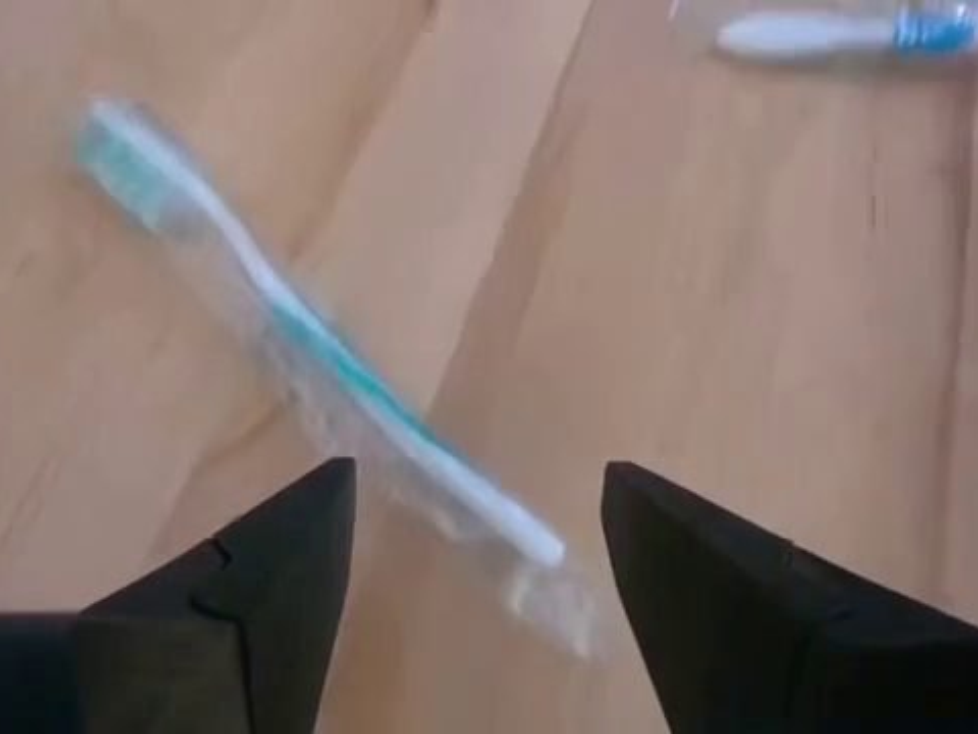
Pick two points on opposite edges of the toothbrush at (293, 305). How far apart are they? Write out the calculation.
Actual size ≈ 16.8 cm
Edges: (88, 118), (566, 553)
Apparent size = √((566 − 88)² + (553 − 118)²) = 646 px
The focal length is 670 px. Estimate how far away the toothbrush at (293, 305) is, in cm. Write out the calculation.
Distance = focal length × actual size / apparent size = 670 × 16.8 / 646 = 17.4 cm
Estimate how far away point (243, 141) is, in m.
0.18
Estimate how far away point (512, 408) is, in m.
0.17
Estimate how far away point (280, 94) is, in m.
0.19
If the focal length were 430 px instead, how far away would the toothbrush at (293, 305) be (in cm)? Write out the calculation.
Distance = focal length × actual size / apparent size = 430 × 16.8 / 646 = 11.2 cm
